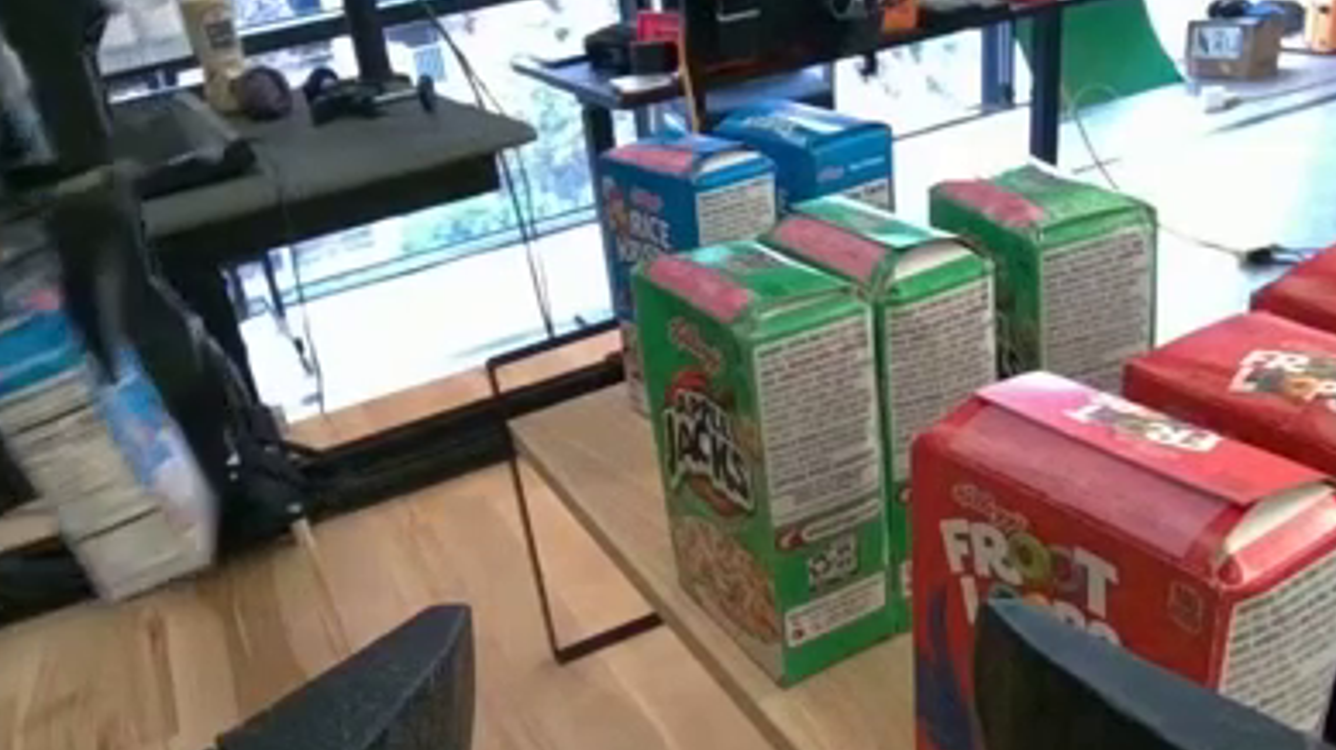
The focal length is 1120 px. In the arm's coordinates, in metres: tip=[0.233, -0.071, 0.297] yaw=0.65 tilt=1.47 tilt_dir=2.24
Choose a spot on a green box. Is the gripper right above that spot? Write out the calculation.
Green box: at (759, 356)
Where the gripper would land: below the image
Error right in the image ≈ 0.016 m
Error up in the image ≈ 0.191 m
Image right, in the arm's axes = (cos(yaw), sin(yaw)) = (cos(0.65), sin(0.65)) = (0.796, 0.605)
Image up, in the arm's axes = (-sin(yaw), cos(yaw)) = (-0.605, 0.796)
Move = error right × image right + error up × image up = 0.016 × (0.796, 0.605) + 0.191 × (-0.605, 0.796) = (-0.103, 0.162) m
Goal = tip + move = (0.233, -0.071) + (-0.103, 0.162) = (0.130, 0.091) m
Length of the move = √((-0.103)² + 0.162²) = 0.192 m
Lined up (within 0.02 m)? 0.192 ≥ 0.02, so no
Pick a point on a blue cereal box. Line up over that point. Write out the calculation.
Blue cereal box: at (690, 190)
Where the gripper would land: below the image
Error right in the image ≈ 0.005 m
Error up in the image ≈ 0.343 m
Image right, in the arm's axes = (cos(yaw), sin(yaw)) = (cos(0.65), sin(0.65)) = (0.796, 0.605)
Image up, in the arm's axes = (-sin(yaw), cos(yaw)) = (-0.605, 0.796)
Move = error right × image right + error up × image up = 0.005 × (0.796, 0.605) + 0.343 × (-0.605, 0.796) = (-0.204, 0.276) m
Goal = tip + move = (0.233, -0.071) + (-0.204, 0.276) = (0.029, 0.205) m
Length of the move = √((-0.204)² + 0.276²) = 0.343 m
Lined up before the move (within 0.02 m)? 0.343 ≥ 0.02, so no
